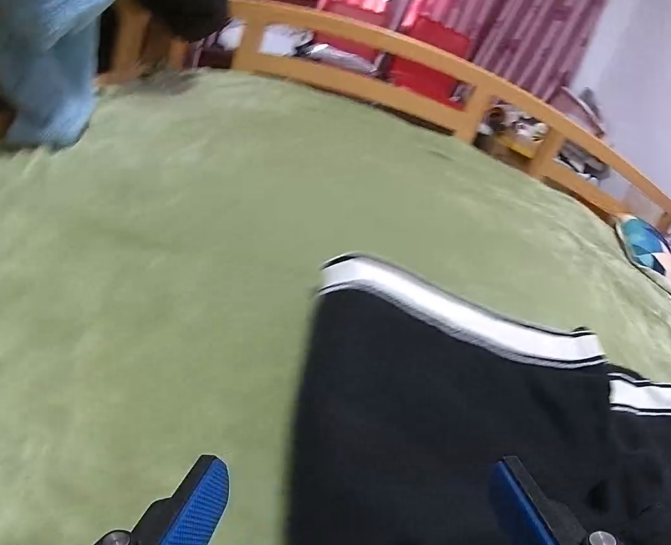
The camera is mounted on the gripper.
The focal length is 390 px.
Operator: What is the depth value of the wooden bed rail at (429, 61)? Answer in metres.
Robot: Around 0.959 m
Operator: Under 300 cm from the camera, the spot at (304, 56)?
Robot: Yes
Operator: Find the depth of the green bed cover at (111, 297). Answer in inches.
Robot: Around 10.7 in
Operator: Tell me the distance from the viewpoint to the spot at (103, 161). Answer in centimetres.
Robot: Around 46.3 cm
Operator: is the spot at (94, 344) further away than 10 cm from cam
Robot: Yes
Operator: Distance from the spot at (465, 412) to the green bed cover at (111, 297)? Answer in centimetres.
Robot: Around 27.3 cm
